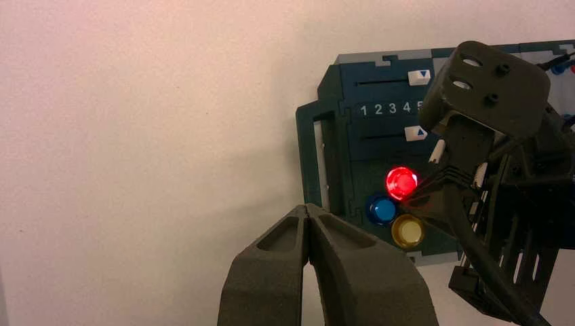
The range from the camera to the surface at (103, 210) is 35.2 cm.
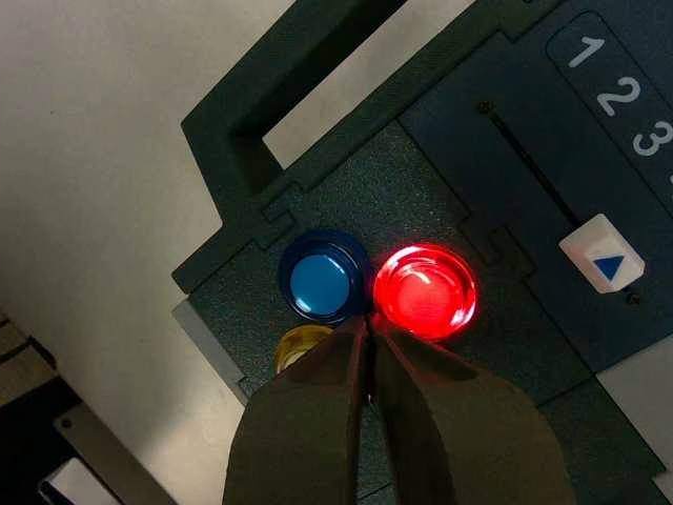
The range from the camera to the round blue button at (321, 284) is 14.2 cm.
